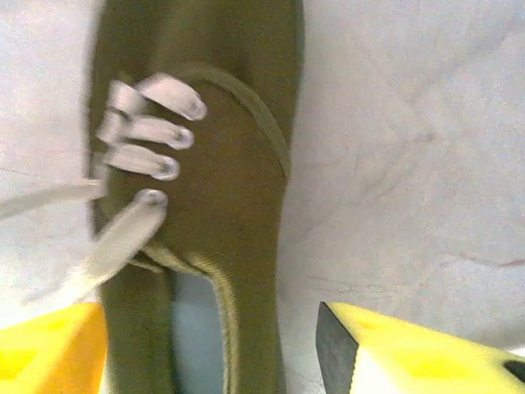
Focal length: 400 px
### Give the end-effector-frame move to the shoe located at (197, 56), all three parts.
left 0.5 cm, up 4.8 cm, forward 7.7 cm

